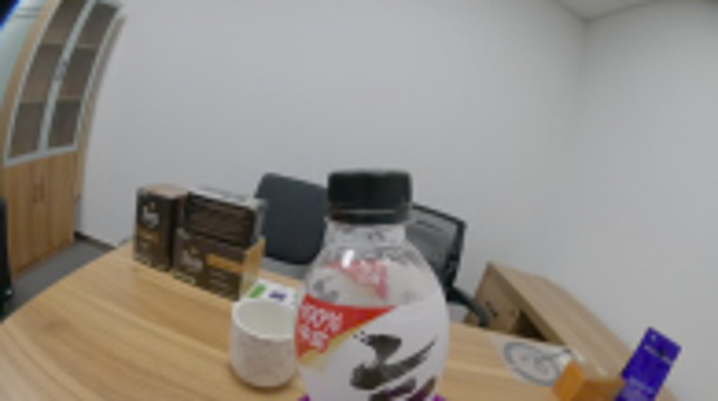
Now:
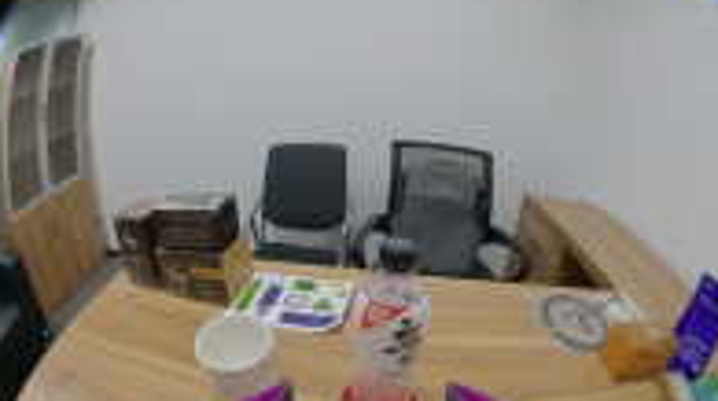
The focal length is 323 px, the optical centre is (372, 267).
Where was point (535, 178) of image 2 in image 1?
[499, 251]
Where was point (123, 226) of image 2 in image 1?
[147, 200]
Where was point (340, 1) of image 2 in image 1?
[361, 52]
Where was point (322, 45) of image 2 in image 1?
[333, 91]
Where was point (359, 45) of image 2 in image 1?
[366, 99]
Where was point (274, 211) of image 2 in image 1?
hidden
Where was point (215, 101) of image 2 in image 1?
[221, 116]
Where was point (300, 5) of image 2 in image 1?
[324, 46]
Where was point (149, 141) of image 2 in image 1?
[148, 137]
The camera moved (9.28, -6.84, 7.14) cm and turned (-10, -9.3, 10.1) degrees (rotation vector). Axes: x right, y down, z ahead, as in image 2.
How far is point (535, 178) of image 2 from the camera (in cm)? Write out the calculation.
Same point in image 1: (499, 251)
Lens distortion: too large to triangulate
Depth by eye ≈ 156.6 cm
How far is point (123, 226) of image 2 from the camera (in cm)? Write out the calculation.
Same point in image 1: (147, 200)
Lens distortion: too large to triangulate
Depth by eye ≈ 44.5 cm
